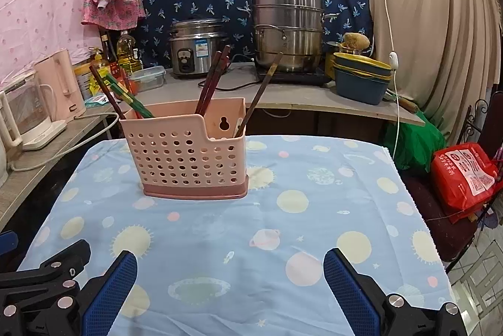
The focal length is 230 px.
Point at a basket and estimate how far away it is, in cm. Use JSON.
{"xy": [186, 156], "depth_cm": 32.8}
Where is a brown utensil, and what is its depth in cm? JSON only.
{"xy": [93, 70], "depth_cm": 26.2}
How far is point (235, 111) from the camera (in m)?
0.338
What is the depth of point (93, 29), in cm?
81.1
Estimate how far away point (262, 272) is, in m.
0.266
